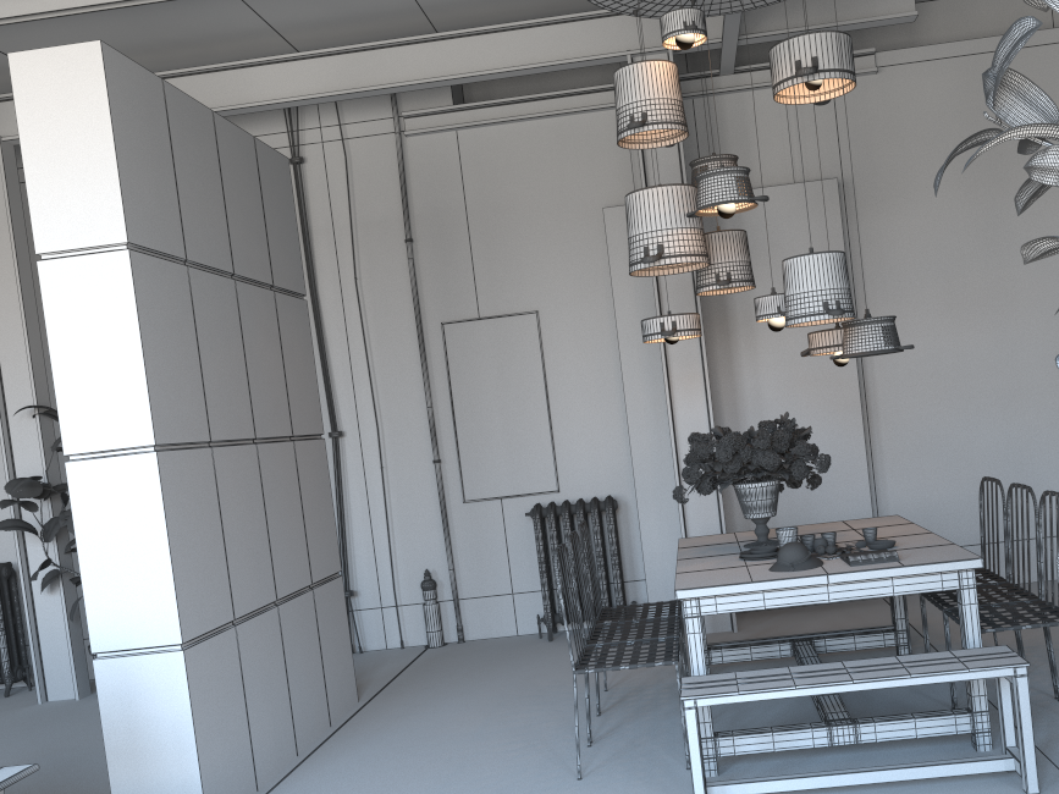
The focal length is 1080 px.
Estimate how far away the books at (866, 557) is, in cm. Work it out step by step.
Endpoints: (841, 559), (898, 556)
Actual size ≈ 24.2 cm
Size in the image = √((898 - 841)² + (559 - 556)²) = 57 px
Depth = focal length · actual size / size in the image = 1080 · 24.2 / 57 = 458.5 cm
